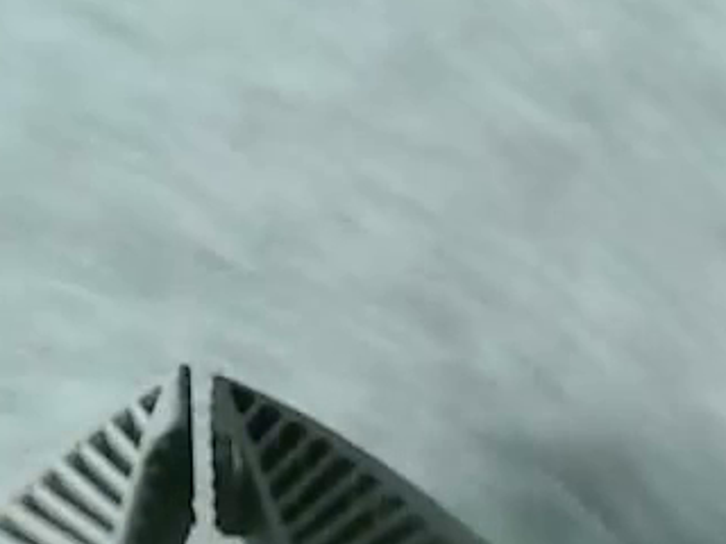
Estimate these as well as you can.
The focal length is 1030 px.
| camera-nearest of the spot at (x=96, y=123) and the spot at (x=663, y=436) | spot at (x=663, y=436) |
| the spot at (x=284, y=191) observed depth (inches) | 8 |
| camera range to the spot at (x=473, y=155) (inches) | 8 |
| true distance the spot at (x=96, y=123) to the spot at (x=323, y=184) (inches) | 2 |
| the spot at (x=198, y=264) distance to camera (inches) | 8 |
| d(the spot at (x=284, y=191), the spot at (x=663, y=436)) (inches) | 3 |
